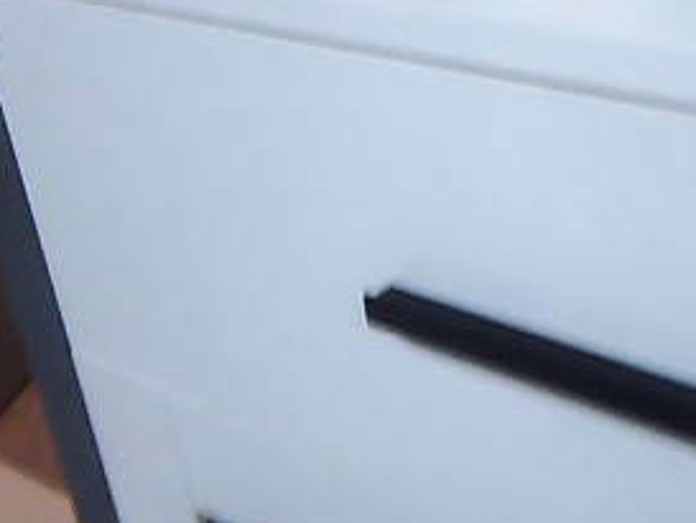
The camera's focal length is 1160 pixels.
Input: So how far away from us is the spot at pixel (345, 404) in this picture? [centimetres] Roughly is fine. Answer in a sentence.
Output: The spot at pixel (345, 404) appears at a camera distance of 46 centimetres.
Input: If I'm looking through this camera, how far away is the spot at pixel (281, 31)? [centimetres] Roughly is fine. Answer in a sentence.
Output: Looking through the camera, the spot at pixel (281, 31) is about 39 centimetres away.
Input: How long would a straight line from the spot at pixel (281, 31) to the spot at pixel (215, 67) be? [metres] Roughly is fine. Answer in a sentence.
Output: As the crow flies, the spot at pixel (281, 31) to the spot at pixel (215, 67) is 0.04 metres.
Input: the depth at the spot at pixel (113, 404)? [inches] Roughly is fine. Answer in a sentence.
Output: The distance between the lens and the spot at pixel (113, 404) is 23 inches.
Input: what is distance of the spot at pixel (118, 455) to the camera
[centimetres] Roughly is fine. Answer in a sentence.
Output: Looking through the camera, the spot at pixel (118, 455) is about 61 centimetres away.
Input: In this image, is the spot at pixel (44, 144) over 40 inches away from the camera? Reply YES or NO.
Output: NO
